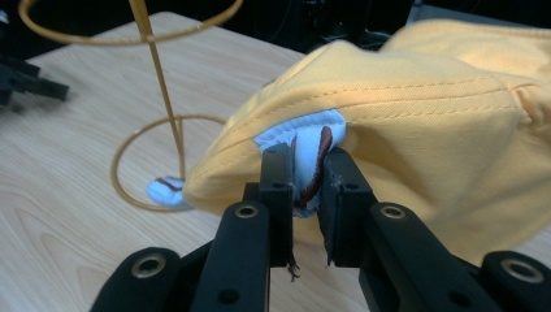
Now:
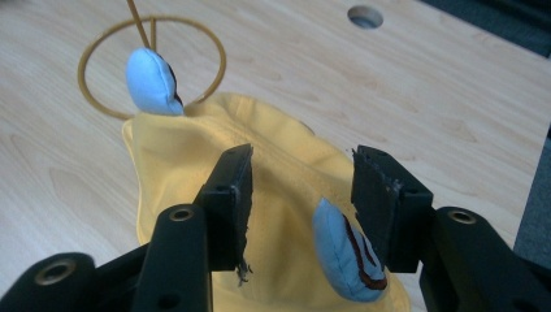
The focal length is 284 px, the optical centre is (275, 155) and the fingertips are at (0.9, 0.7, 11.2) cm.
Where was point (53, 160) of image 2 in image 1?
[82, 258]
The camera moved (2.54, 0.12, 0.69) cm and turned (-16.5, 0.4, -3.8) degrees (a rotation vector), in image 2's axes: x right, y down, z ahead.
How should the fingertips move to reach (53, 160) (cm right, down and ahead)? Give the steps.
Same point in image 1: (82, 258)
Lens distortion: small
With the camera's turn undone = (82, 258) rotated by (16.5, -0.4, 3.8) degrees = (86, 160)
Parallax in x = 86 - 53 = 33 px
Pixels from centre = 86 - 275 = -189 px
Depth = (focal length * move right - pixels from centre * move ahead) / parallax = (284 * 2.54 - (-189) * 0.69) / 33 = (721.36 - (-130.41)) / 33 = 851.77 / 33 = 25.8 cm
Right of the camera ~ -20.4 cm
Down from the camera ~ 0.5 cm
From the fingertips = (right, down, depth) - fingertips = (-20.4, 0.5, 25.8) - (0.9, 0.7, 11.2) = (-21.3, -0.2, 14.6) cm
Is that point where the fingertips would close? no
